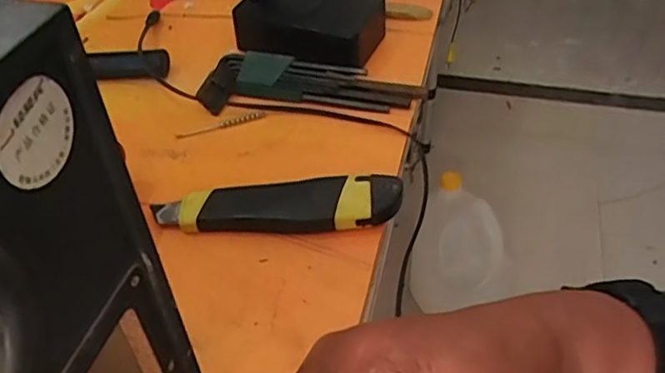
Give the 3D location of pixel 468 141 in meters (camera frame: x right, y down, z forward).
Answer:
(0.264, -0.086, 1.185)

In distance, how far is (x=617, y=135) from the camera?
3.596ft

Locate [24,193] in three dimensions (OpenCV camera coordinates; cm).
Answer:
(-7.5, 0.2, 15.0)

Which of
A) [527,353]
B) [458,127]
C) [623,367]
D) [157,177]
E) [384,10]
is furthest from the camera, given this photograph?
[458,127]

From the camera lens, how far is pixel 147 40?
0.571 meters

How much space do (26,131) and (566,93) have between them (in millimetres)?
1266

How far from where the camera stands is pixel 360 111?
1.564ft

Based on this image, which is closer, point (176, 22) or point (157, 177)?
point (157, 177)

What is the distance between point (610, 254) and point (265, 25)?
2.715 ft

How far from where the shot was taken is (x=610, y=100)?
1.244 metres

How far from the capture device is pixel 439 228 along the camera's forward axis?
0.830m

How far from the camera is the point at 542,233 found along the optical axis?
110.5 cm

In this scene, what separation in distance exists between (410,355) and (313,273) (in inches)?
6.67

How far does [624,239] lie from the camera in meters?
1.074

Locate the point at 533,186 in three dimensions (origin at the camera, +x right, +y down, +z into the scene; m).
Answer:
(0.362, -0.001, 1.100)

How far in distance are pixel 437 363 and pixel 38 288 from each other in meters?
0.125

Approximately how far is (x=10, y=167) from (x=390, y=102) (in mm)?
362

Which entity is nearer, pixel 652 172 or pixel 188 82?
pixel 188 82

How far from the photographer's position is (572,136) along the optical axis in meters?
1.120

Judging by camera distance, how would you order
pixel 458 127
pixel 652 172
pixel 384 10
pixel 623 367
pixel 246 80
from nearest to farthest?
pixel 623 367, pixel 246 80, pixel 384 10, pixel 652 172, pixel 458 127

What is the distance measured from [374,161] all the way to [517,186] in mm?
707

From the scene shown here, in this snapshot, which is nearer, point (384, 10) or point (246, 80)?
point (246, 80)

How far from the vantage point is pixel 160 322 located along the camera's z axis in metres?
0.226
